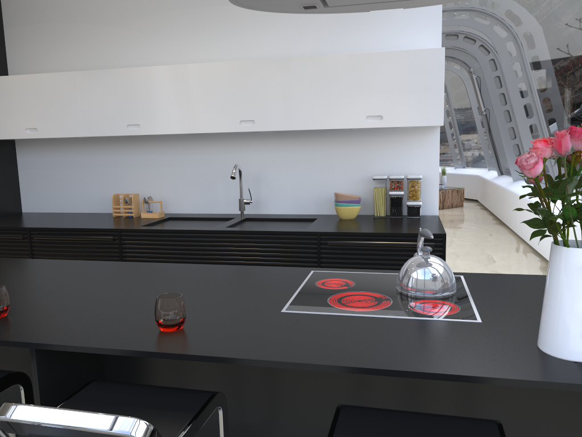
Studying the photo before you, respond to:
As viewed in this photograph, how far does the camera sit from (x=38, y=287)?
2089 millimetres

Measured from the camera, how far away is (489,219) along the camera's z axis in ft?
29.8

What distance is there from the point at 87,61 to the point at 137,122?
90cm

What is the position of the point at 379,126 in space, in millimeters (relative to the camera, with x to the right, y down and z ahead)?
(620, -644, 3534)

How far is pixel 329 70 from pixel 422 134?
862 millimetres

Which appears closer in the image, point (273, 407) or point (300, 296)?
point (273, 407)

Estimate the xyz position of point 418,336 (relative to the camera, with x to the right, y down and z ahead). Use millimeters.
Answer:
(370, 340, 1461)

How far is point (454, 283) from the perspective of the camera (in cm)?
187

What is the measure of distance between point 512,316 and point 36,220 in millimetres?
3760

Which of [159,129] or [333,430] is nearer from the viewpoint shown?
[333,430]

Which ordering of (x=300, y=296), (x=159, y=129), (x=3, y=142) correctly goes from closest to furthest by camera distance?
(x=300, y=296) < (x=159, y=129) < (x=3, y=142)

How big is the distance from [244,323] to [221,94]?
8.28 feet

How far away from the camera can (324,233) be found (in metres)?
3.25

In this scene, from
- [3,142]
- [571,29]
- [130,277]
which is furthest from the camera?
[571,29]

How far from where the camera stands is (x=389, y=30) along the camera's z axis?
3.75 m

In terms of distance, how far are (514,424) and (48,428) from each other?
1.29 m

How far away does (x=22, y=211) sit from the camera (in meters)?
4.71

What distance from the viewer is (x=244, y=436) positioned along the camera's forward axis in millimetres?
1735

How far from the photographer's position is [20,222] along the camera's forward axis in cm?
400

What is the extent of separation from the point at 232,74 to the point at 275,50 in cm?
47

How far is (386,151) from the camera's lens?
153 inches

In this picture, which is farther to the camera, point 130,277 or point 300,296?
point 130,277

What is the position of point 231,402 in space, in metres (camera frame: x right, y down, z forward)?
(-0.21, 0.63, 1.73)
